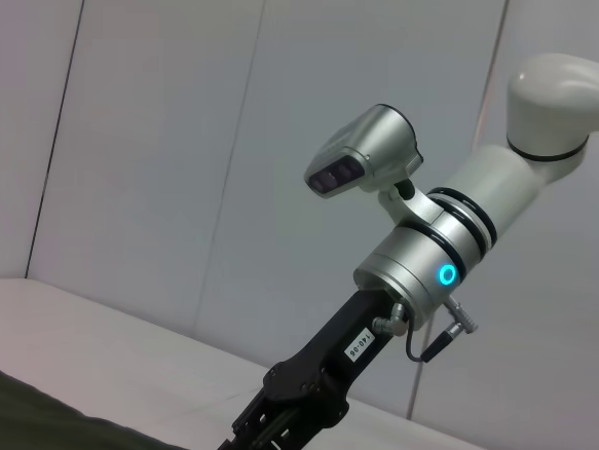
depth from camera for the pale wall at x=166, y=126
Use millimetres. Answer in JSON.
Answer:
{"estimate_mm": 1012}
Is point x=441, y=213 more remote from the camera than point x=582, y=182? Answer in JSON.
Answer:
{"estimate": false}
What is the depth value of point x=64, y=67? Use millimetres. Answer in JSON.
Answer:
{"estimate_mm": 1091}
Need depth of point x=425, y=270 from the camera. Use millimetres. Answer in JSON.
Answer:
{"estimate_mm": 480}
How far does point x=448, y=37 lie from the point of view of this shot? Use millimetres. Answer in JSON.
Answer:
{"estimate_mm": 836}
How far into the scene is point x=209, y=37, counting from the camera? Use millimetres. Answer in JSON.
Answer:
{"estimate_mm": 986}
